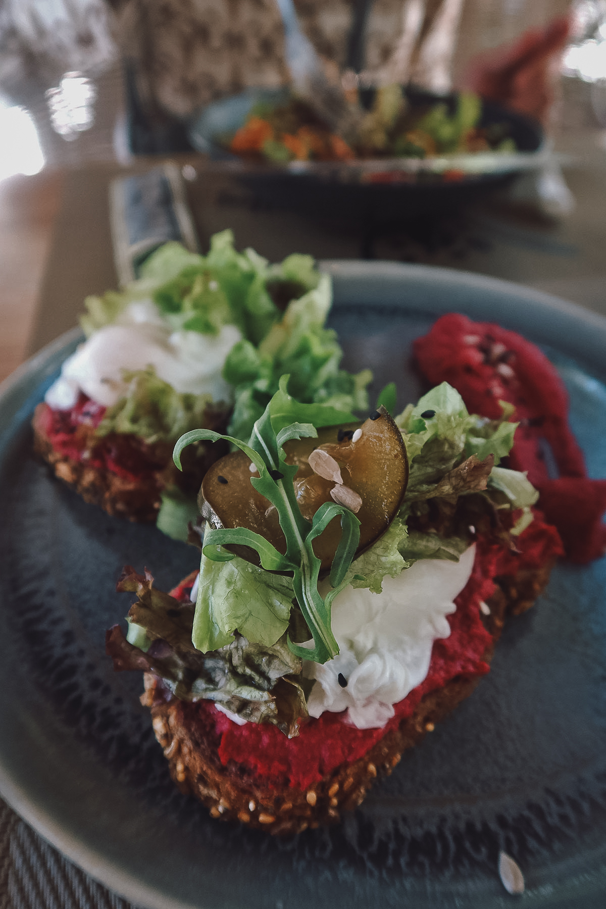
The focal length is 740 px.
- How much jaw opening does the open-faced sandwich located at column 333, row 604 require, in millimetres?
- 91 millimetres
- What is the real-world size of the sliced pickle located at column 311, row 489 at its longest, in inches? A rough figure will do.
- 2 inches
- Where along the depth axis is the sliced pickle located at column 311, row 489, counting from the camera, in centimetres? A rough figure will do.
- 18 centimetres
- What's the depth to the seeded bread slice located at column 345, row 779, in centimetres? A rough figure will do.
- 18 centimetres
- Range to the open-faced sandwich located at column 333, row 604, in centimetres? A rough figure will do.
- 18 centimetres
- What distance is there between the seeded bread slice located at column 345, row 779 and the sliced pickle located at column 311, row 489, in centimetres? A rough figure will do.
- 7 centimetres
